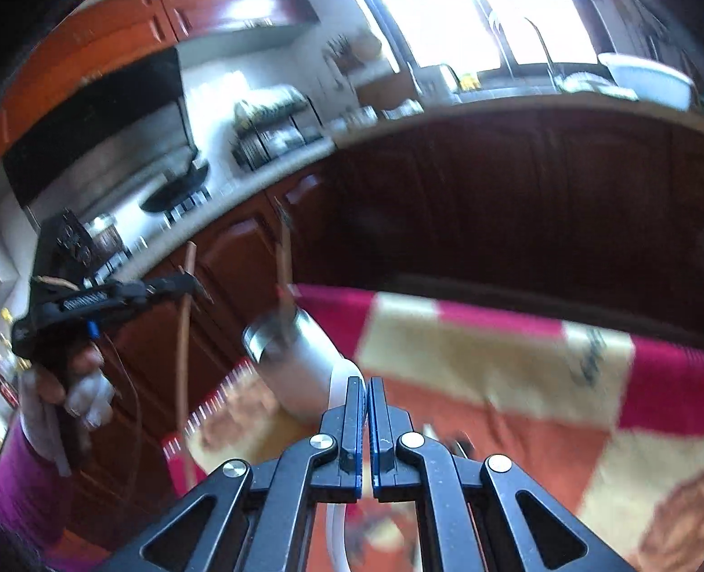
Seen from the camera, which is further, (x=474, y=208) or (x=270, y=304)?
(x=270, y=304)

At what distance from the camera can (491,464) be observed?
0.194 feet

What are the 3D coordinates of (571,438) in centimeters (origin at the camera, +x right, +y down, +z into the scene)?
(21.6, 14.2, 17.7)

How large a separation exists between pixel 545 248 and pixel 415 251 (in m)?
0.566

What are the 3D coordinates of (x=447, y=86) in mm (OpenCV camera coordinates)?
(418, -922, 976)

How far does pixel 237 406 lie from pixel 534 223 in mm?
962

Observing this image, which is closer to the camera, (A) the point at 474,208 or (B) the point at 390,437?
(B) the point at 390,437

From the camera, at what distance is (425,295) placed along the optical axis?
48.26 inches

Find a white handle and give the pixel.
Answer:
(342, 378)

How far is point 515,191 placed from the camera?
2.441ft

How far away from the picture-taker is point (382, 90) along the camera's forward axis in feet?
4.182

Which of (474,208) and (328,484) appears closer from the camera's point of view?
(328,484)

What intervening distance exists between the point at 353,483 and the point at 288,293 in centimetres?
28.6

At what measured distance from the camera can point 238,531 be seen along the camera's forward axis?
0.044m

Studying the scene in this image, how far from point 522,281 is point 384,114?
3.569ft

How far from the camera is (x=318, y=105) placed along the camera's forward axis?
5.168 feet

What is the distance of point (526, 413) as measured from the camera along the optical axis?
225 mm

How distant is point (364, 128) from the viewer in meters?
0.948
